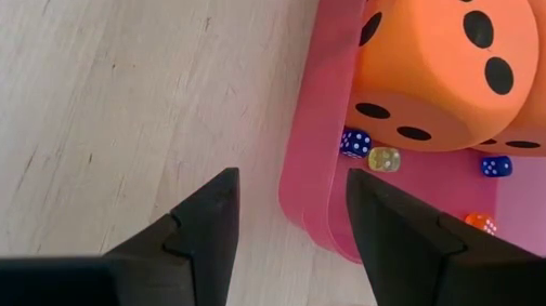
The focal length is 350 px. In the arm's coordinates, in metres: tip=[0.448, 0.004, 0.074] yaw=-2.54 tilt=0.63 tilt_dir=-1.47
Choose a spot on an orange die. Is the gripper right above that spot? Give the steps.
Orange die: at (440, 39)
Going straight down, the gripper lands at: (233, 187)
Error right in the picture ≈ 0.064 m
Error up in the picture ≈ 0.058 m
Picture right, in the arm's axes = (cos(yaw), sin(yaw)) = (cos(-2.54), sin(-2.54)) = (-0.824, -0.566)
Picture up, in the arm's axes = (-sin(yaw), cos(yaw)) = (0.566, -0.824)
Move = error right * picture right + error up * picture up = 0.064 * (-0.824, -0.566) + 0.058 * (0.566, -0.824) = (-0.020, -0.084) m
Goal = tip + move = (0.448, 0.004) + (-0.020, -0.084) = (0.428, -0.080) m
Distance to move = sqrt((-0.020)^2 + (-0.084)^2) = 0.086 m
Lined up (within 0.02 m)? 0.086 >= 0.02, so no
